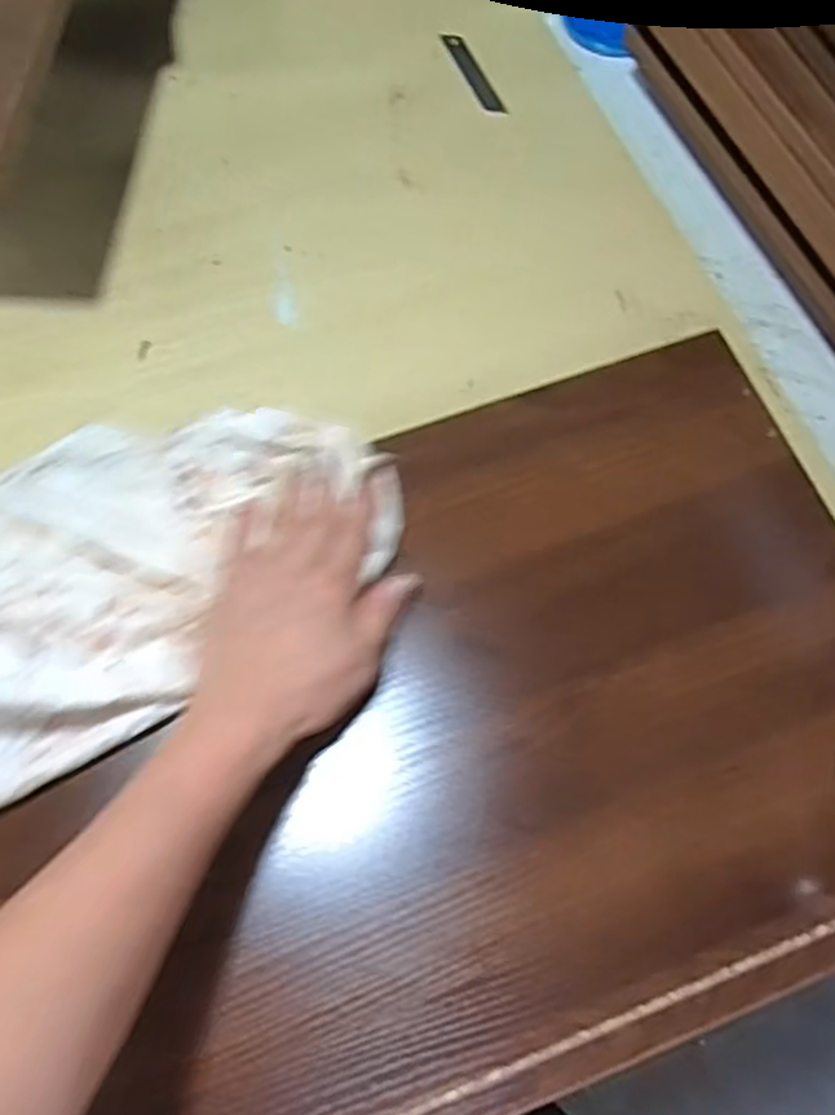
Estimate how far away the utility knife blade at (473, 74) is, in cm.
66.6
